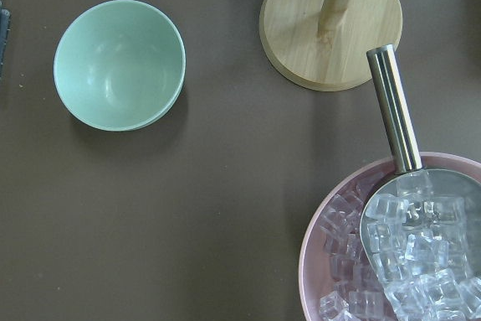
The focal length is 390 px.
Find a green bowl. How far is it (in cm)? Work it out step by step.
Position in the image: (119, 63)
Endpoints: (53, 65), (185, 65)
Size in pixels = 185 - 53 = 132 px
Actual size ~ 13.4 cm
Depth = focal length * actual size / size in pixels = 390 * 13.4 / 132 = 39.6 cm
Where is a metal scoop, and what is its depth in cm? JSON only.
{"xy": [448, 184], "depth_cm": 30.4}
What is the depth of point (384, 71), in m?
0.278
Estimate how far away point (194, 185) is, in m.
0.420
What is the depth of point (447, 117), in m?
0.401
